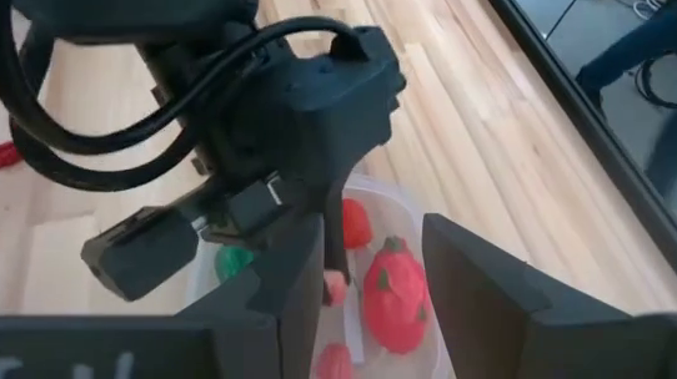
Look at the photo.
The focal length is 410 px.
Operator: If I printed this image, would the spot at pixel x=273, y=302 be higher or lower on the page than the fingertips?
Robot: Lower
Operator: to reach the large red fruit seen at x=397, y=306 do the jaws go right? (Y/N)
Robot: Y
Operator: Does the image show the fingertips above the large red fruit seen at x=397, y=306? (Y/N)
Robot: Y
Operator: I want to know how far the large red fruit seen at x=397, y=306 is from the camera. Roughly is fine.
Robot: 0.26 m
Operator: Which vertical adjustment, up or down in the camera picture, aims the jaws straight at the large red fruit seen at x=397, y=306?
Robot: Down
